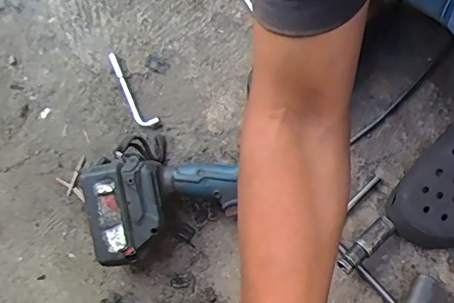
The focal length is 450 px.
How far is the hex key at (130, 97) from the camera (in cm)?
60.5
